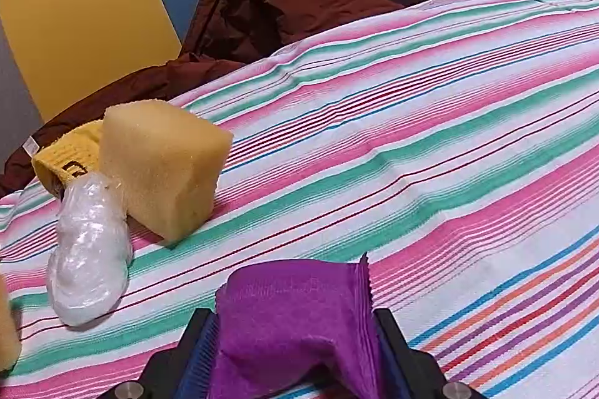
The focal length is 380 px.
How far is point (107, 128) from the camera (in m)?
0.18
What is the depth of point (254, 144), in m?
0.25
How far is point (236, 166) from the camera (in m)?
0.23
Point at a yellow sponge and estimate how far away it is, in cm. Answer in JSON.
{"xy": [166, 155], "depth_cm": 16.8}
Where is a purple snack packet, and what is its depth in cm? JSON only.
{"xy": [291, 316], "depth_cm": 10.5}
